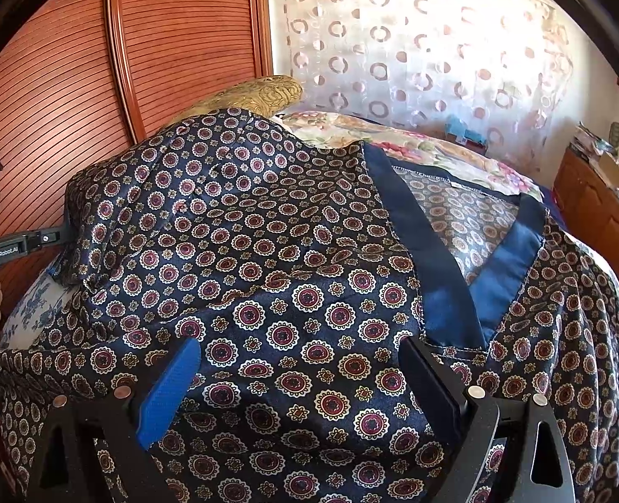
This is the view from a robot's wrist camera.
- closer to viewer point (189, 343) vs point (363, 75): point (189, 343)
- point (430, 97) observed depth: 1.43m
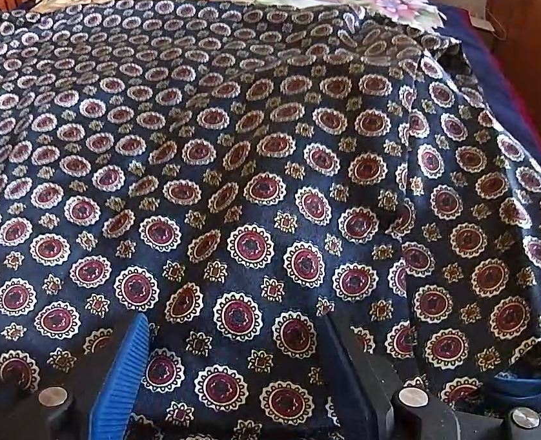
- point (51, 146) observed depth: 0.18m
